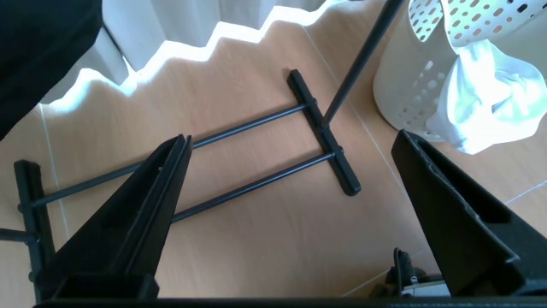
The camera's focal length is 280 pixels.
point (289,245) depth: 70.0 cm
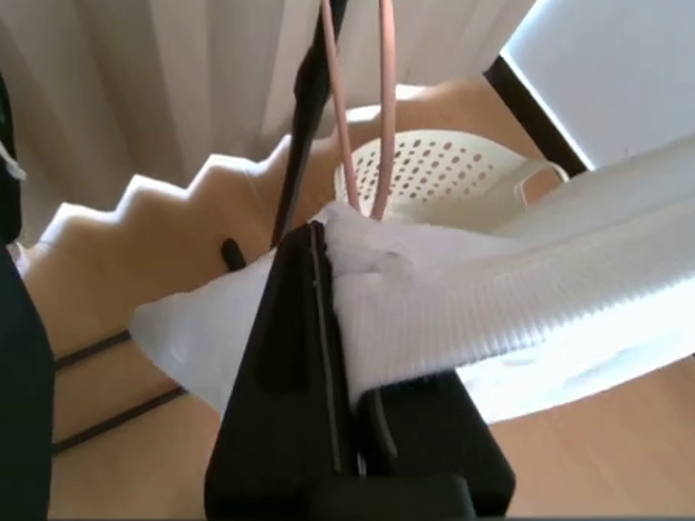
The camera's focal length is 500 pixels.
point (204,116) depth: 113.0 cm
